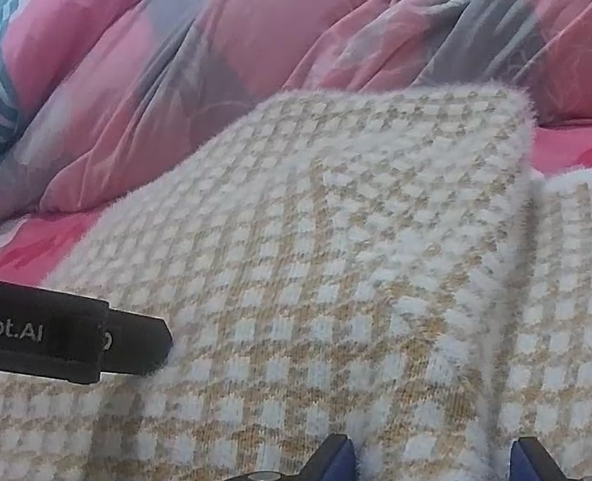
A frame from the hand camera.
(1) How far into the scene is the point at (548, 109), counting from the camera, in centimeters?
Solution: ~52.5 cm
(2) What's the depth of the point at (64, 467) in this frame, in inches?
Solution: ~6.5 in
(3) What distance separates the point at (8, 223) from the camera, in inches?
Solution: ~31.4 in
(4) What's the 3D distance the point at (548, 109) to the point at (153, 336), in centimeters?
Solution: ~46.7 cm
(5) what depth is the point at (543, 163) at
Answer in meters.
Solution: ~0.452 m
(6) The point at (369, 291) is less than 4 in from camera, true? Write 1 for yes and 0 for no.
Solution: 0
